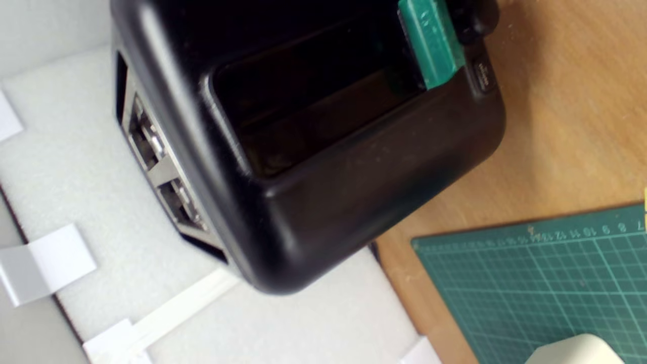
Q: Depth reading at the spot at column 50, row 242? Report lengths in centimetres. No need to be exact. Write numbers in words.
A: fifty-seven centimetres
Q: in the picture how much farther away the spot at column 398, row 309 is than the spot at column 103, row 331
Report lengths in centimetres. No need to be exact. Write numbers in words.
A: nineteen centimetres
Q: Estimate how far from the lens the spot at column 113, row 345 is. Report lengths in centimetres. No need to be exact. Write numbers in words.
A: fifty-eight centimetres
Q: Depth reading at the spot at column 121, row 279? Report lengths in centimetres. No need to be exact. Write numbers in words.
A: sixty centimetres
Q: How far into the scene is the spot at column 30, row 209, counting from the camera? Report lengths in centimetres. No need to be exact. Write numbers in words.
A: fifty-six centimetres
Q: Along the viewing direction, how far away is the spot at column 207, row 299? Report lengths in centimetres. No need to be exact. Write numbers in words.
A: sixty-four centimetres
